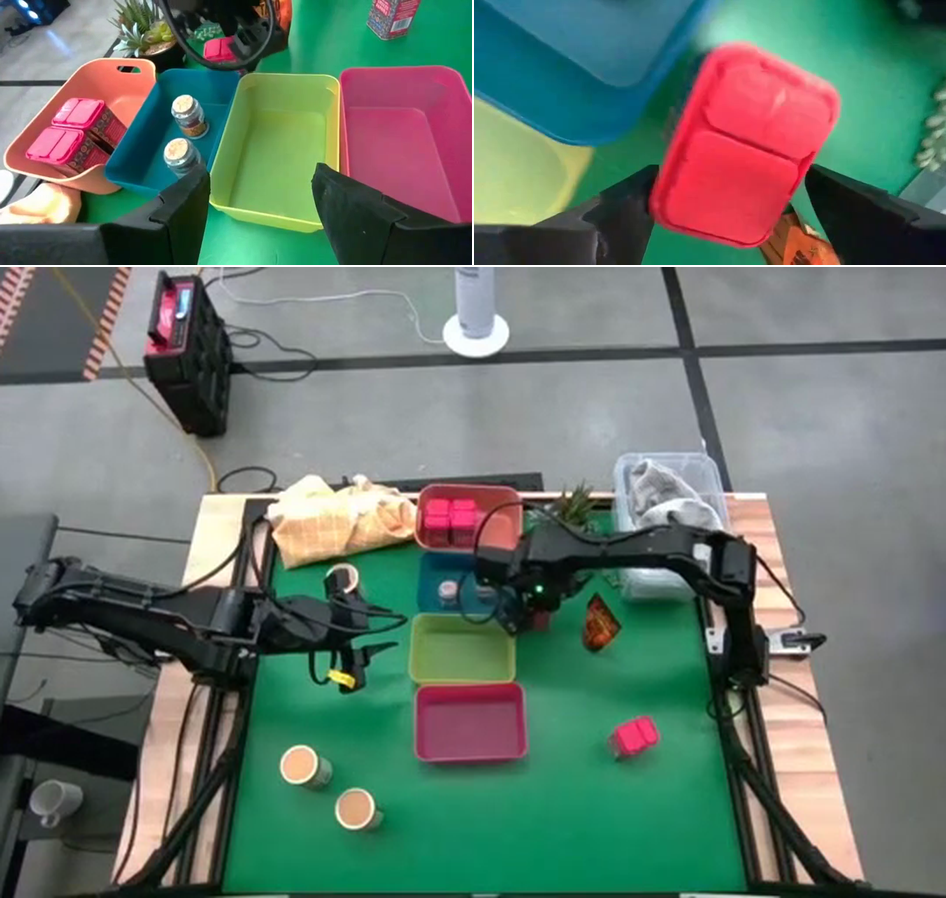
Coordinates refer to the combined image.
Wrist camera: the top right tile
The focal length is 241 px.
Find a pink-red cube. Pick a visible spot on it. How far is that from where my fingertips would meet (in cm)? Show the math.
Where the fingertips would meet: pixel (737, 174), depth: about 10.9 cm
Pink-red cube: pixel (743, 143), depth: about 6.9 cm
Ahead = object depth - fingertip depth = 6.9 - 10.9 = -4.0 cm
Right of the fingertips: about -0.2 cm
Down from the fingertips: about -1.6 cm
Distance = sqrt(ahead^2 + right^2 + down^2) = sqrt((-4.0)^2 + (-0.2)^2 + (-1.6)^2) = 4.3 cm
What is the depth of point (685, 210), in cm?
7.5
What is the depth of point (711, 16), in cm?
13.1
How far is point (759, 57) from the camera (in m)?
0.062
